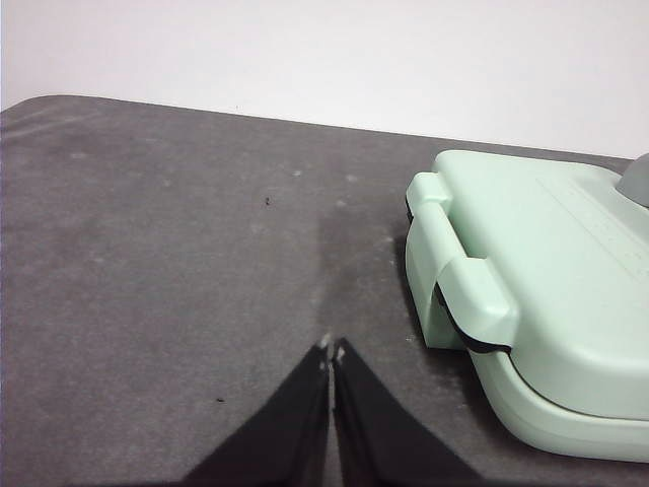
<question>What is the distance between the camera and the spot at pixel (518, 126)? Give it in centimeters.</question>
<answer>The spot at pixel (518, 126) is at a depth of 72.3 centimeters.</answer>
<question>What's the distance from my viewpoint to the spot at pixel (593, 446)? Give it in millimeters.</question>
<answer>The spot at pixel (593, 446) sits 221 millimeters from the camera.</answer>
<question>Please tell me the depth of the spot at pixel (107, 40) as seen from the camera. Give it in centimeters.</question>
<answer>The estimated depth of the spot at pixel (107, 40) from the camera is 63.3 centimeters.</answer>
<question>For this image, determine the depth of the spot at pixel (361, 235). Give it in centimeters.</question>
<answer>Measured from the camera, the spot at pixel (361, 235) is 42.8 centimeters away.</answer>
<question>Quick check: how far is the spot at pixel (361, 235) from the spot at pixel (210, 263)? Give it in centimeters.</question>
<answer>The segment joining the spot at pixel (361, 235) and the spot at pixel (210, 263) has a length of 14.1 centimeters.</answer>
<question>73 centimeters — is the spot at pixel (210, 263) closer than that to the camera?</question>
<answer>Yes.</answer>
